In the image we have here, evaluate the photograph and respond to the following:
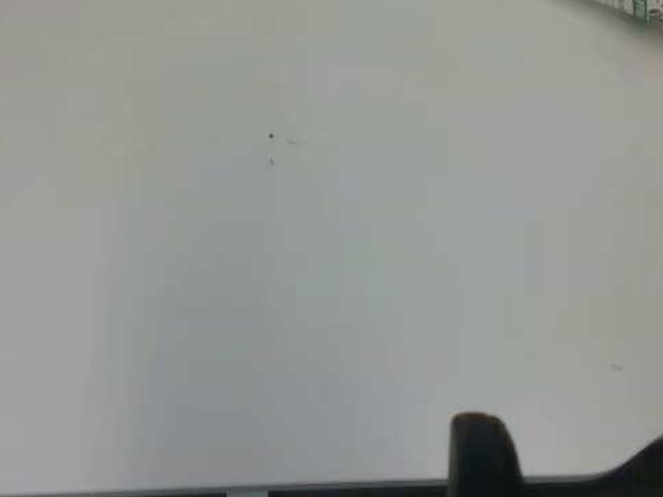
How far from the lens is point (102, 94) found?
594 mm

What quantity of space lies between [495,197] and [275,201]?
145 mm

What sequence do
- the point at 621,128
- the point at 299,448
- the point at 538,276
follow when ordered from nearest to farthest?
the point at 299,448 → the point at 538,276 → the point at 621,128

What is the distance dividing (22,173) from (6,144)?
0.03 metres

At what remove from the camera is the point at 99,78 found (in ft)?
1.97

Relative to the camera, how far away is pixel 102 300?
1.707 ft

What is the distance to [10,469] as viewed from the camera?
1.552ft

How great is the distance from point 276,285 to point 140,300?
0.08m

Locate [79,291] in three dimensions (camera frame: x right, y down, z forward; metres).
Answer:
(-0.157, 0.027, 0.524)

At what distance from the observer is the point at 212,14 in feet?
2.05

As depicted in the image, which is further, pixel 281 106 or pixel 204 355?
pixel 281 106

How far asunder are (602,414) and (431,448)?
101 millimetres

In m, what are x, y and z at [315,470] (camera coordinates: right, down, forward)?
(-0.009, 0.126, 0.466)

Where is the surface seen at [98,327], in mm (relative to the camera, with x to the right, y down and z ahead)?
(-142, 49, 512)

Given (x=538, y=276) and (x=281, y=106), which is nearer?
(x=538, y=276)

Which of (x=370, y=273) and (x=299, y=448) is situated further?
(x=370, y=273)

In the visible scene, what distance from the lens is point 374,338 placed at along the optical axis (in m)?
0.50

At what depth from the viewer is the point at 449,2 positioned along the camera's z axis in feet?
2.05

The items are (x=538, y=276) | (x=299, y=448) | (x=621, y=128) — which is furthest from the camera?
(x=621, y=128)

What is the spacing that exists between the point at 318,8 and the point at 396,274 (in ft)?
0.74

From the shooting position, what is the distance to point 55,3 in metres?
0.63

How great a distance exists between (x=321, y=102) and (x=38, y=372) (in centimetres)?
25.8

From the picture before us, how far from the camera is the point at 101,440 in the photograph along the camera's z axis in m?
0.48
